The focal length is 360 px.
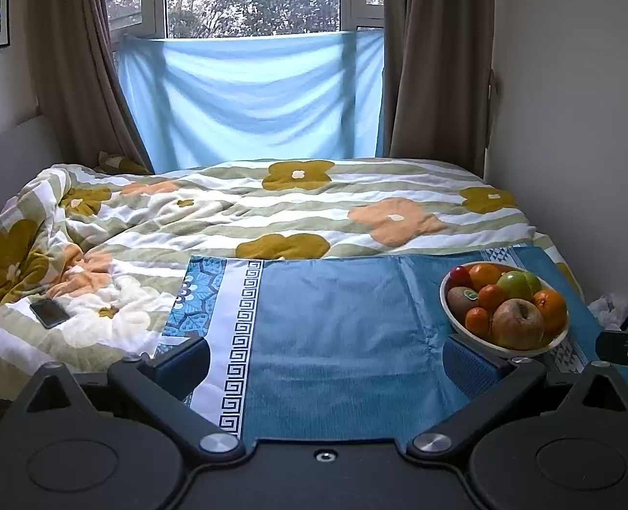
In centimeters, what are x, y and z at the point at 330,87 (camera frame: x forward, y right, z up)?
(164.3, 7.4, 82.1)

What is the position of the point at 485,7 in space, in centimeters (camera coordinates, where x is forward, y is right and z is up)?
(123.2, 77.7, 114.3)

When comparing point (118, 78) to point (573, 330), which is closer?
point (573, 330)

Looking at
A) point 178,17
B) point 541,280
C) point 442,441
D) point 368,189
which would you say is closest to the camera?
point 442,441

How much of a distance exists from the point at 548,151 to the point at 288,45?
1.235 m

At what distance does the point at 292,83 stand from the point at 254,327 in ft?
4.799

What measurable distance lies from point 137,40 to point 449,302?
178.4cm

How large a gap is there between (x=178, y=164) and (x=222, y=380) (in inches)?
63.34

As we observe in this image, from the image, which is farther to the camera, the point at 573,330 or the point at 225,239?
the point at 225,239

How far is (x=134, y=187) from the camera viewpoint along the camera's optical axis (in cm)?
129.5

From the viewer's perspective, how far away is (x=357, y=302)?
1.726 feet

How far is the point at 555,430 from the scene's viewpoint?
0.183 ft

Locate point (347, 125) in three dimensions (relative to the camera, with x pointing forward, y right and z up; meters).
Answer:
(1.757, 0.170, 0.656)

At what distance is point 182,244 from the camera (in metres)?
1.047

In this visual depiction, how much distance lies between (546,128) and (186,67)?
161.3cm

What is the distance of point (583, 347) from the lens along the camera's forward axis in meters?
0.406

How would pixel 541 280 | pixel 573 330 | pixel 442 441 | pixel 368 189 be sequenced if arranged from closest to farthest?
pixel 442 441, pixel 573 330, pixel 541 280, pixel 368 189

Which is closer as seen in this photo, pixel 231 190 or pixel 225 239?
pixel 225 239

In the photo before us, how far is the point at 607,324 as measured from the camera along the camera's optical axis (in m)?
0.786

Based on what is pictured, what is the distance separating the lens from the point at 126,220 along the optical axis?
113.1 cm

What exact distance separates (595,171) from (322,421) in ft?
3.742

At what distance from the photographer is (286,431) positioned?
0.351 meters

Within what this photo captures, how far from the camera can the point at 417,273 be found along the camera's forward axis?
22.68 inches
